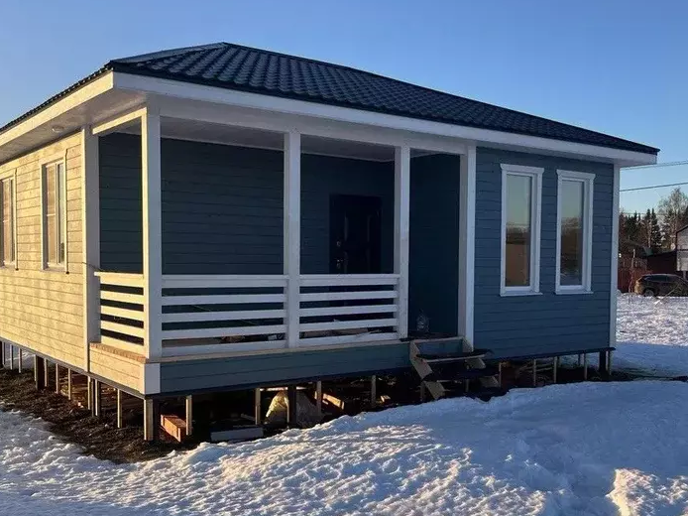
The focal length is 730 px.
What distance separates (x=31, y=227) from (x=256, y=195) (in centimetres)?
334

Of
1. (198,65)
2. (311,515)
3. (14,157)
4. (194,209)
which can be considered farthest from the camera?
(14,157)

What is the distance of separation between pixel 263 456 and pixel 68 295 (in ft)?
13.1

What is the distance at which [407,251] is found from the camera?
874cm

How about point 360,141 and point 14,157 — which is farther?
point 14,157

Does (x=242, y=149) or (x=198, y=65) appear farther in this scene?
(x=242, y=149)

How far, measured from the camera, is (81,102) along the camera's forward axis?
24.0 ft

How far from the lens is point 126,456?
6.77 meters

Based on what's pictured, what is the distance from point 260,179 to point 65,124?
7.99 feet

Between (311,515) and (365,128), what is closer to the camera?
(311,515)

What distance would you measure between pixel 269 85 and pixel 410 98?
2.71m

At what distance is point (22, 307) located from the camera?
11043mm

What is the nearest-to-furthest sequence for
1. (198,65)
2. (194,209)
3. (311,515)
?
1. (311,515)
2. (198,65)
3. (194,209)

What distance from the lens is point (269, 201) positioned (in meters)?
9.94

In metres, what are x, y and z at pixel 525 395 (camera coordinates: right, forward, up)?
(2.14, 8.45, -1.62)

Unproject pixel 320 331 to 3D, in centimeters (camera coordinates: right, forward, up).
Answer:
(-28, 875, -88)

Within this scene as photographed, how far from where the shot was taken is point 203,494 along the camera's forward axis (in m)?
5.33

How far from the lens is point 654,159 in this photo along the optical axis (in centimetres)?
1052

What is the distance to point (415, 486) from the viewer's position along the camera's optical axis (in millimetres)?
5355

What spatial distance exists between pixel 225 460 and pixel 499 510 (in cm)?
241

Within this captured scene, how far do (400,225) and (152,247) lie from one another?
2887 mm

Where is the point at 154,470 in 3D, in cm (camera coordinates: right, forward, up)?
(-158, 614, -178)

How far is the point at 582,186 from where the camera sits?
10205 millimetres
